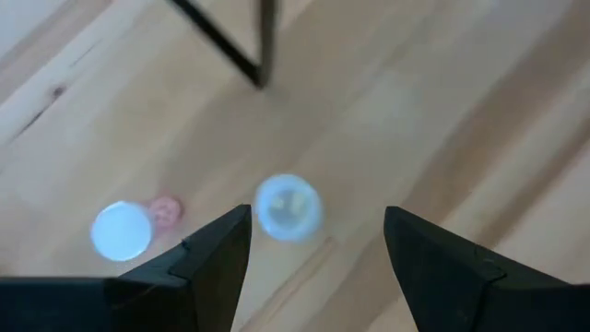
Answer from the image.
### Checking alignment with the pink bottle at 124,229: does the arm go left or right?
left

### Up or down, going by the wrist camera, to point the end effector at the pink bottle at 124,229?
down

### Looking down the gripper's axis, how far ahead of the tips is the pink bottle at 124,229? Answer in centimetres. Roughly is fine.
2

